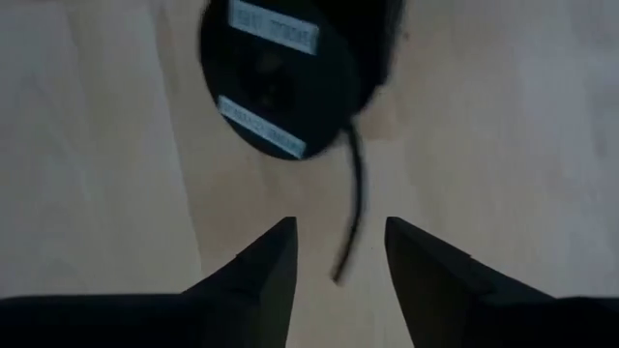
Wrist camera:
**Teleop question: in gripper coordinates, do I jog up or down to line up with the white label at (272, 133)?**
up

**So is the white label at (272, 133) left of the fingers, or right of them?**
left

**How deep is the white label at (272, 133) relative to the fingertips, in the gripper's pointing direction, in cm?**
around 2.6cm

